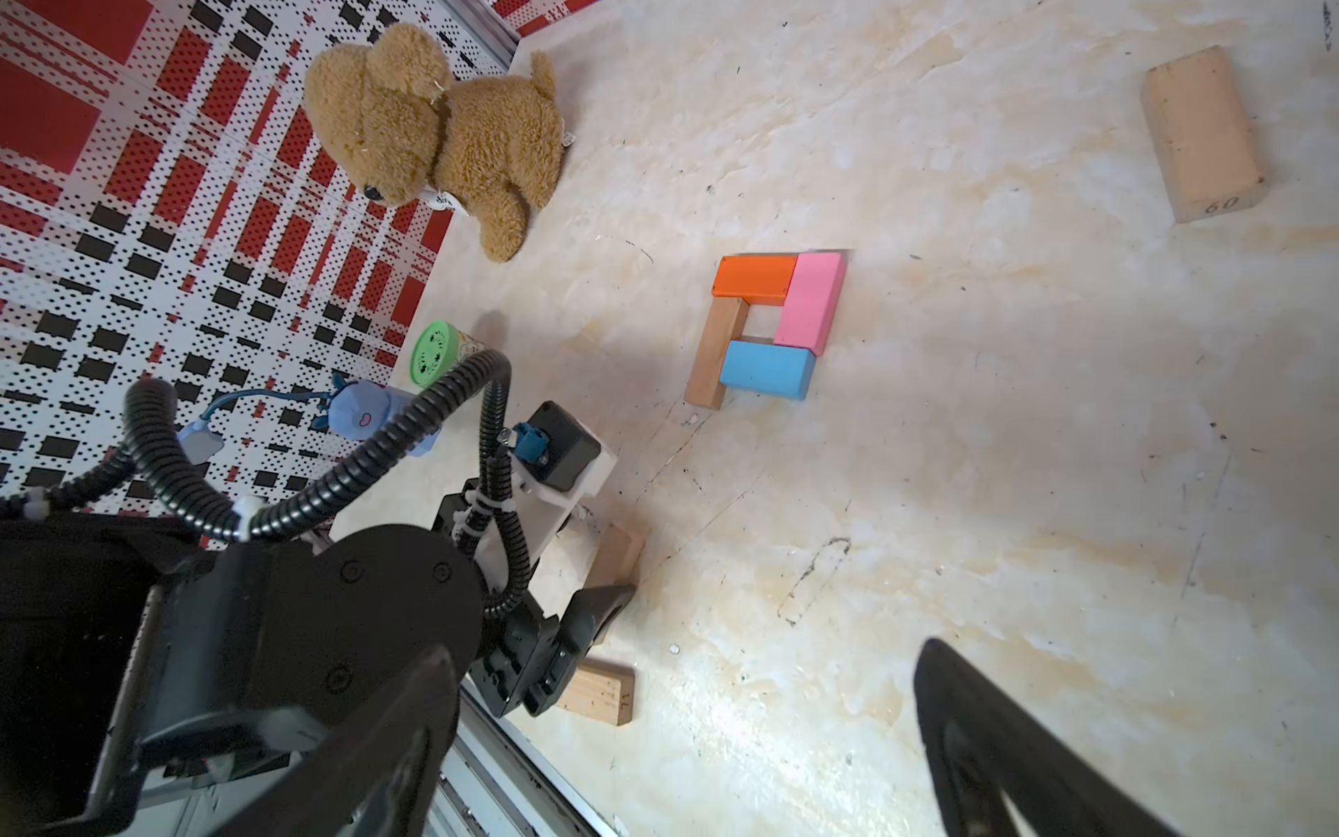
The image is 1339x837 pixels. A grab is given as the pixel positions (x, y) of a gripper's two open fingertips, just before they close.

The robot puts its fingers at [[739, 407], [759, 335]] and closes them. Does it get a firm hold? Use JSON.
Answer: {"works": true}

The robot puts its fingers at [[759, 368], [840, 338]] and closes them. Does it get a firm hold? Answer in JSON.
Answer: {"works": false, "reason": "finger_hits_object"}

